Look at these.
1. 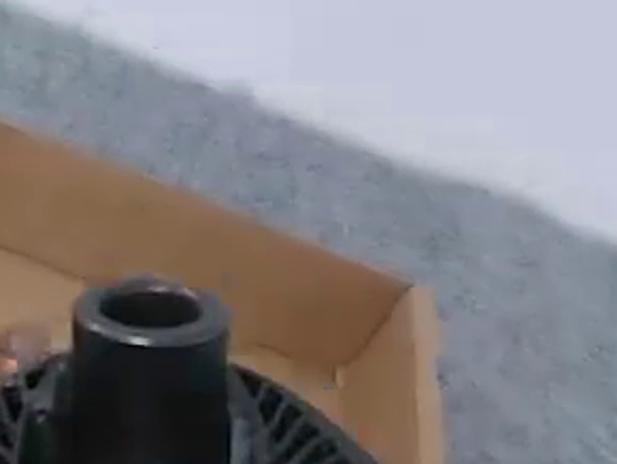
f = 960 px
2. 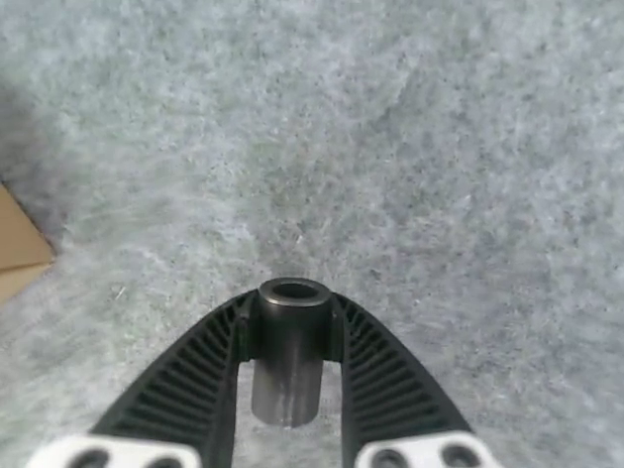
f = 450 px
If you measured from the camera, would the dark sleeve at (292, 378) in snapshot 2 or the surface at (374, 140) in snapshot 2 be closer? The dark sleeve at (292, 378) in snapshot 2
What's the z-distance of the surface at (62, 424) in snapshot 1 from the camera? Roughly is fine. Roughly 12 centimeters
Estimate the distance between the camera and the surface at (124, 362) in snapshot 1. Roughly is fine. Roughly 11 centimeters
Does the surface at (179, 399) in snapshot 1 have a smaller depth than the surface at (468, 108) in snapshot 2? Yes
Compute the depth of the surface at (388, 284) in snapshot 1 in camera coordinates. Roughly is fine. Roughly 32 centimeters
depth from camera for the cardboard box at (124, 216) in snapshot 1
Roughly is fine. Roughly 30 centimeters
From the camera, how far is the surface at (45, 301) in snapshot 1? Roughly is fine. Roughly 30 centimeters
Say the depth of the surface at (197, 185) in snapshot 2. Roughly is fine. Roughly 14 centimeters
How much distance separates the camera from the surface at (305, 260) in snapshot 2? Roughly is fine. Roughly 14 centimeters
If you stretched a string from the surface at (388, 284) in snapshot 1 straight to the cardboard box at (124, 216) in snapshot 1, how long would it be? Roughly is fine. Roughly 9 centimeters
